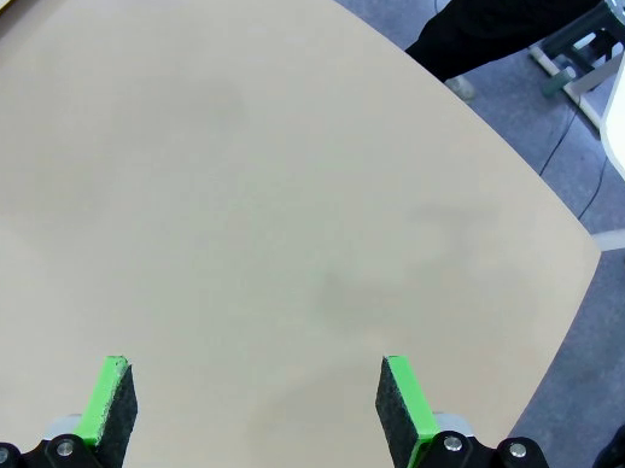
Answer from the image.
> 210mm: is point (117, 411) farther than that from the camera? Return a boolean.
false
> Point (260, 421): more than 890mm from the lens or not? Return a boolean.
false
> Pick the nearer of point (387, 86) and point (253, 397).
point (253, 397)
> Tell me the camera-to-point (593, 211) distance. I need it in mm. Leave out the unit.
1560
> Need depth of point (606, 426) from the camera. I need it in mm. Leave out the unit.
1465
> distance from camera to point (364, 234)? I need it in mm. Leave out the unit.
423
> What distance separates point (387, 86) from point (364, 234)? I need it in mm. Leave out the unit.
167
